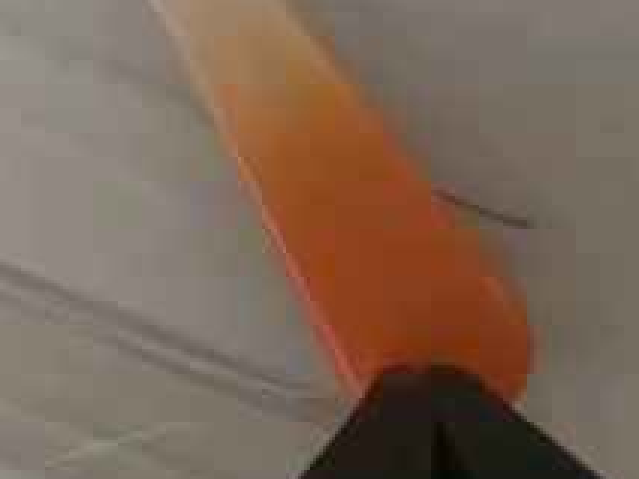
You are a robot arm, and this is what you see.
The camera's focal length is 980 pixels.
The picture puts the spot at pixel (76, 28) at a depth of 4 in.
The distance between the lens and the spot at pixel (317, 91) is 4 in.
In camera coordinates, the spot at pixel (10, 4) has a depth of 4 in.
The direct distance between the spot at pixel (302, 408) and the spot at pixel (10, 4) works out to 2 in.
